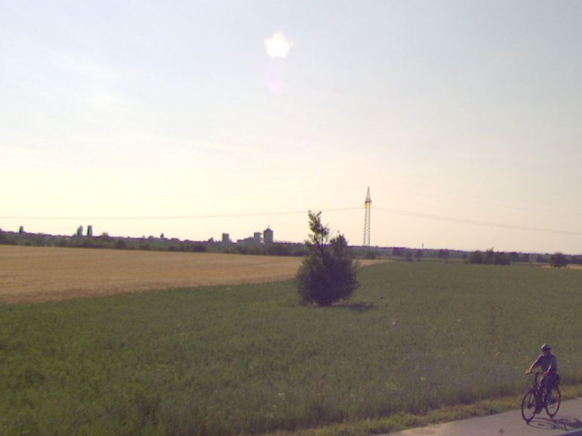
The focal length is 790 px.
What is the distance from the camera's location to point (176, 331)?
31160mm

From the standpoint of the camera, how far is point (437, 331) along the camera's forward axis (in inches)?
1440

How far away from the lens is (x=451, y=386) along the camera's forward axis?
1951 cm

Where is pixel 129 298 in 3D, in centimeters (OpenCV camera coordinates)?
(-1015, 498, 5103)

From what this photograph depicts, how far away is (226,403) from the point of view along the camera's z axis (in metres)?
16.0

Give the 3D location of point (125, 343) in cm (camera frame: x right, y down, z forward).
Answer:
(-536, 397, 2619)

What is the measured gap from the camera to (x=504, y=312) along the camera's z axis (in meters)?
49.9

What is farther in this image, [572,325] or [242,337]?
[572,325]

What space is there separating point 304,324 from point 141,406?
73.6ft

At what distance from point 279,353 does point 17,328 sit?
10095 mm

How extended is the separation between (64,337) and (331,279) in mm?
29897

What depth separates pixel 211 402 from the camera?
52.1 feet

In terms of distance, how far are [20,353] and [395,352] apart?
1237cm

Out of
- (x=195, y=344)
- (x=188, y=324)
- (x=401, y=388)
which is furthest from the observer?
(x=188, y=324)

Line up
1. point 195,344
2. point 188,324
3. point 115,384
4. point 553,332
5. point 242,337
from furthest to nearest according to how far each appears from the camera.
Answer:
1. point 553,332
2. point 188,324
3. point 242,337
4. point 195,344
5. point 115,384

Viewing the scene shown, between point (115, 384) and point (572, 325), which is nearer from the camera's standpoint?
point (115, 384)

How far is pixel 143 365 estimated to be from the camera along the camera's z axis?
21.2m

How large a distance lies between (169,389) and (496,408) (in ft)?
25.9

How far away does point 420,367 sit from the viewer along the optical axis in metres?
21.9

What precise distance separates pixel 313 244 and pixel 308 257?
0.92m

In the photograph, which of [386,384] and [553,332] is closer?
[386,384]

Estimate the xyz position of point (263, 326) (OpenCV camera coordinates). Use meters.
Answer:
(-1.15, 4.49, 33.81)

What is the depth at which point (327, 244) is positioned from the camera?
56.6 metres
